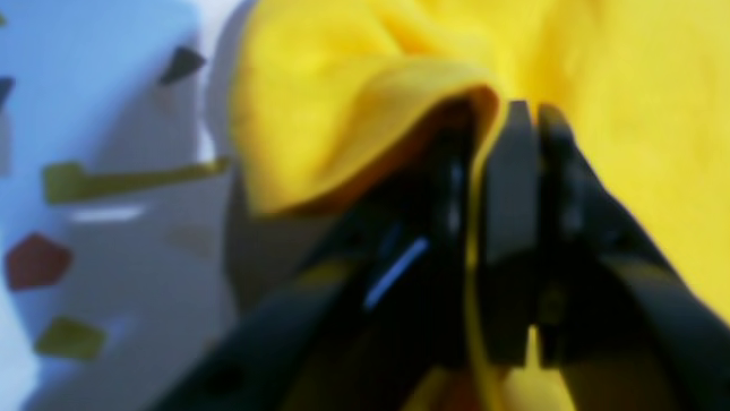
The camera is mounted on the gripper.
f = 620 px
Estimate depth: the surface at (325, 129). [millimetres] Digits only.
=> 114
Check whether the distance from the camera to the surface at (550, 161) is below 40 mm. True or false?
=> false
If I'm looking through this camera, how far away is the surface at (505, 231) (millimetres)? Digits only.
=> 92
